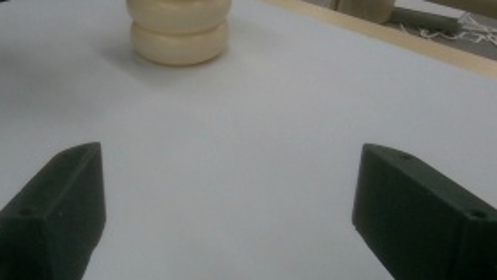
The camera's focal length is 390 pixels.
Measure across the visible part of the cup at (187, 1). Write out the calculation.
Physical size ≈ 9.9 cm
Opposite edges: (126, 1), (230, 1)
Size in pixels = 230 − 126 = 104 px
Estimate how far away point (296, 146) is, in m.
0.287
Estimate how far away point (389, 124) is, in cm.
30.6
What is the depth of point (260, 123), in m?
0.309
